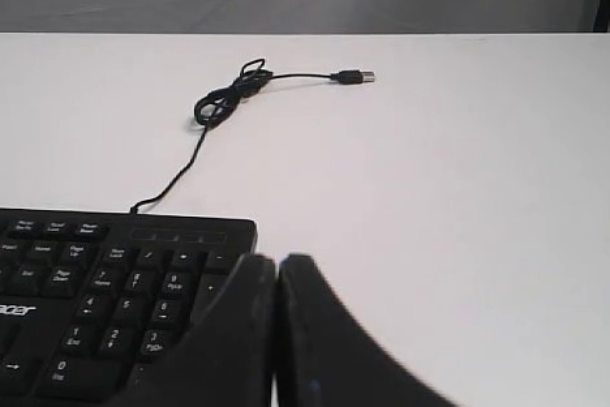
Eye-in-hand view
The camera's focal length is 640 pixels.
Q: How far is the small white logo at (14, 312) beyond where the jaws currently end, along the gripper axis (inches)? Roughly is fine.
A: approximately 6 inches
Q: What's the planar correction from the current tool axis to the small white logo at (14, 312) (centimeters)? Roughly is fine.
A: left: 12 centimeters, down: 10 centimeters
